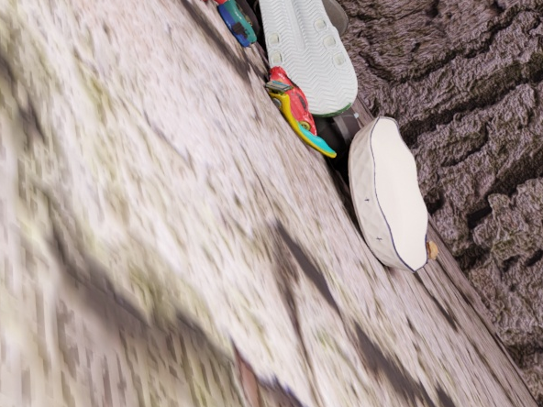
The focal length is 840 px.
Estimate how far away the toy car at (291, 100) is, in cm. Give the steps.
Opposite edges: (269, 74), (316, 130)
Real size ≈ 9.2 cm
Size in the image = √((316 - 269)² + (130 - 74)²) = 73 px
Depth = focal length × real size / size in the image = 840 × 9.2 / 73 = 105.9 cm
